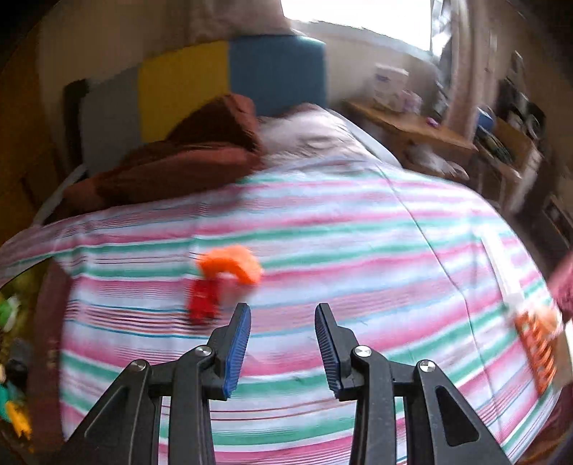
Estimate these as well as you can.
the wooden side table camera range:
722 millimetres
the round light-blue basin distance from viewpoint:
not visible
